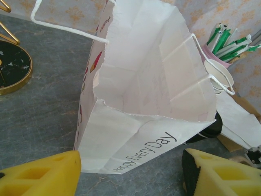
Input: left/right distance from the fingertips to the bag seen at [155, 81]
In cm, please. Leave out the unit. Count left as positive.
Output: -4.3
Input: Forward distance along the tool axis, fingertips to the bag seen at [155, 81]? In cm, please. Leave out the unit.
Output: 19.8
